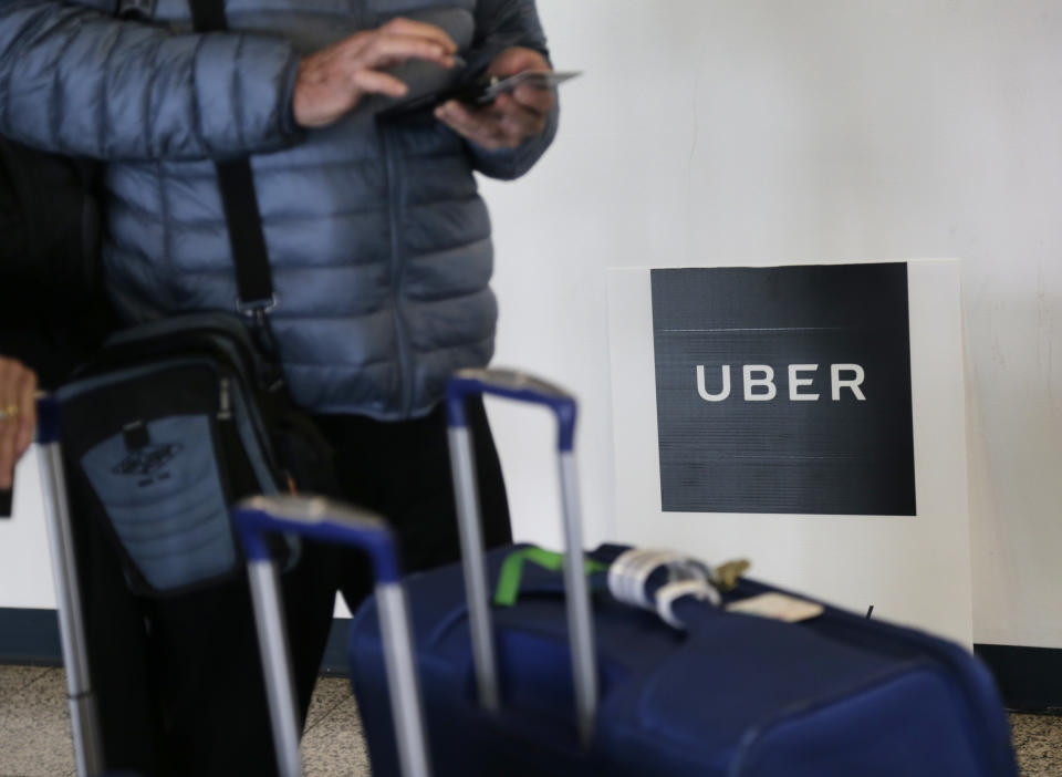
Question: I'm wondering how far the blue handle grip at (316, 528) is from the dark trousers at (412, 489). Give it in centimeters. A rough figure will do.
Answer: 92 centimetres

Question: Distance of the luggage tag at (777, 608) from the lens (centimeters)? A rough figure will do.
Answer: 214 centimetres

Question: If you measured the longest edge of the luggage tag at (777, 608) and of the suitcase telescoping handle at (476, 542), which would be greater?
Answer: the suitcase telescoping handle

Question: The blue handle grip at (316, 528) — how long is it (centimeters)? A rough figure will do.
Answer: 15 centimetres

Question: At what distance from the camera does the suitcase telescoping handle at (476, 542) appear (centimeters)? A rough figure will do.
Answer: 208 centimetres

